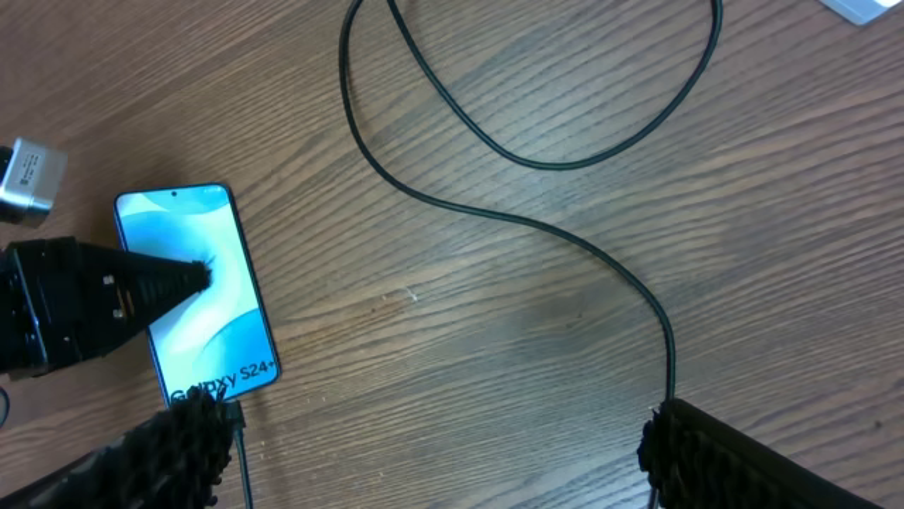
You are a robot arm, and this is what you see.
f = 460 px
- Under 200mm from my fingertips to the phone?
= nope
